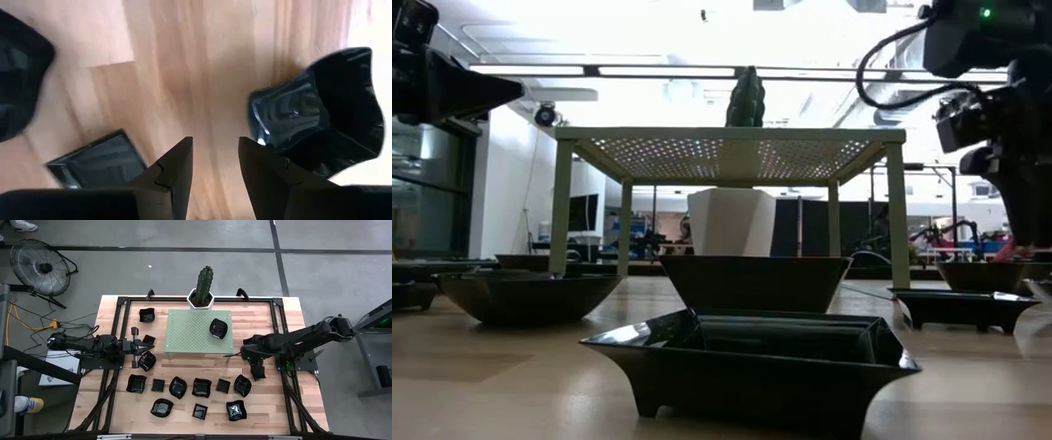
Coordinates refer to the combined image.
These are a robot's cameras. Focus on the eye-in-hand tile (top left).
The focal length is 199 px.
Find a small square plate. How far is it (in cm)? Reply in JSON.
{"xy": [98, 159], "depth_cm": 14.8}
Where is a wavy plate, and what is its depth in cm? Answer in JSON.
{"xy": [318, 106], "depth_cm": 15.4}
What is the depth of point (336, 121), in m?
0.152
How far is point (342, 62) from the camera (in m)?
0.128
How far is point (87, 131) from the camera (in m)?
0.142
